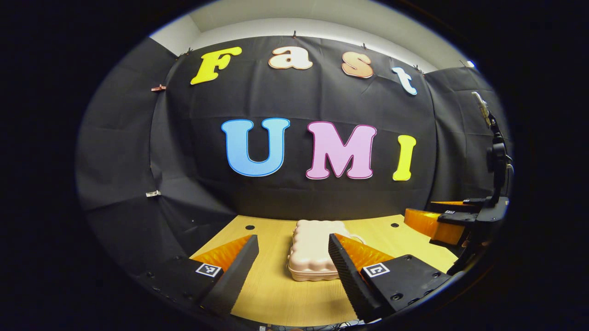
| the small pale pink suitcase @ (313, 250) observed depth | 40.2 cm. |
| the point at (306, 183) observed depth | 71.5 cm. |
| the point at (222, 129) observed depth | 64.0 cm. |
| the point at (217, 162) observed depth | 68.4 cm. |
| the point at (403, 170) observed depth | 66.7 cm. |
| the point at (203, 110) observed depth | 60.3 cm. |
